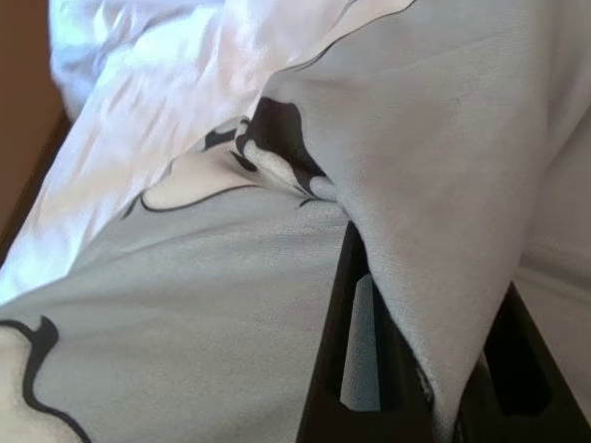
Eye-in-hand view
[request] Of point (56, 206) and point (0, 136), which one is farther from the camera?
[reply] point (0, 136)
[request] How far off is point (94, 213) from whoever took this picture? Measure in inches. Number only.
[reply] 36.8
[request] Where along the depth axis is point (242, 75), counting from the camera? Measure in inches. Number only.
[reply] 38.4
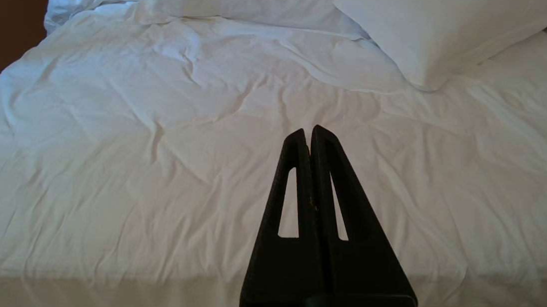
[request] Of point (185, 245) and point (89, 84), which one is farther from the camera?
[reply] point (89, 84)
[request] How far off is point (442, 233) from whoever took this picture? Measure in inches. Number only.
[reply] 18.4
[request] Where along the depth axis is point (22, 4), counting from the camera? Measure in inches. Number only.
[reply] 76.0
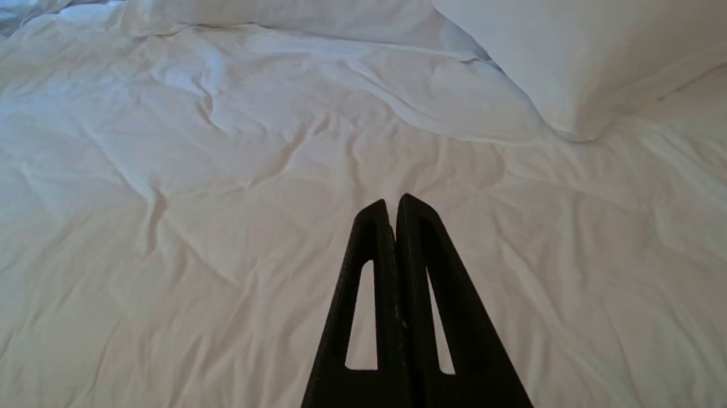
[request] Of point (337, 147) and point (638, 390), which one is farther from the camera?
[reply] point (337, 147)
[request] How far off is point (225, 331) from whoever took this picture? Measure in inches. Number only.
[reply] 19.4
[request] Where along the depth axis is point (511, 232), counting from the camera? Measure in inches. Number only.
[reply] 23.6
